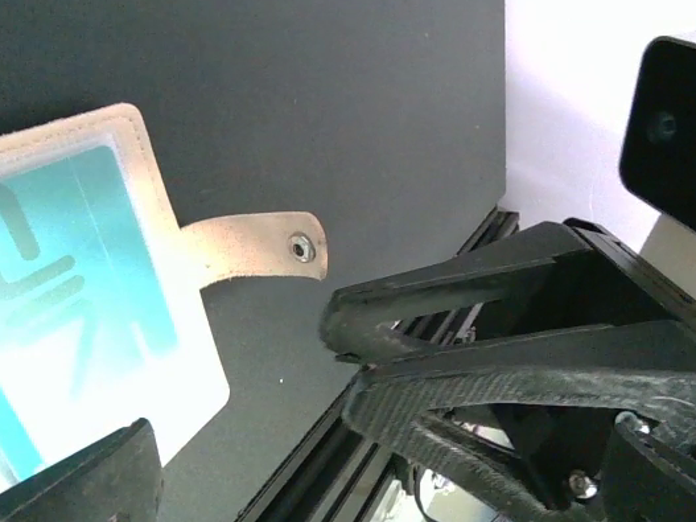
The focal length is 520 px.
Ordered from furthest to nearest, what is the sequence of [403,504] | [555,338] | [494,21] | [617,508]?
[494,21]
[403,504]
[555,338]
[617,508]

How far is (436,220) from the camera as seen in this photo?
0.382 m

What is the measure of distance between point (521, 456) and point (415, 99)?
0.247m

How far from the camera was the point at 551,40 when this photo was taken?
1.855 ft

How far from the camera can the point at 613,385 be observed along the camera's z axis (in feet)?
0.342

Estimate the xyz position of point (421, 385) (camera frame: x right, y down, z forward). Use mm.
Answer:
(15, 26, 106)

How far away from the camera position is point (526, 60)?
585 millimetres

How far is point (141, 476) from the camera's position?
9.1 cm

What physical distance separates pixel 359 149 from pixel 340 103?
0.094 ft

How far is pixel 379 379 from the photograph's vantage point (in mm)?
106

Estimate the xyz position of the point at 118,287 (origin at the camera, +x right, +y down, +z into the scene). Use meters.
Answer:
(-0.061, 0.007, 0.142)

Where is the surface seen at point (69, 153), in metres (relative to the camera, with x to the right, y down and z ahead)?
(-0.066, -0.025, 0.127)

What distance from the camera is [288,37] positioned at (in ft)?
0.685

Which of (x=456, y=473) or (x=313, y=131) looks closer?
(x=456, y=473)

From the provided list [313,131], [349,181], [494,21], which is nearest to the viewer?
[313,131]

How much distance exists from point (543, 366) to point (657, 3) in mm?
562

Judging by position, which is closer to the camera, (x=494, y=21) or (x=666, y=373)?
(x=666, y=373)

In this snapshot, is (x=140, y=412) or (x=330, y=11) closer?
(x=140, y=412)

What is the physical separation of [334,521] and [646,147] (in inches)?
9.32

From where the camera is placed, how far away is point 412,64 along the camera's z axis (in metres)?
0.320

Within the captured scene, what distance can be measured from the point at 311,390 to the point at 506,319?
119mm

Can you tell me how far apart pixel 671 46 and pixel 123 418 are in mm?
170

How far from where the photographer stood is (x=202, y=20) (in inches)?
6.68
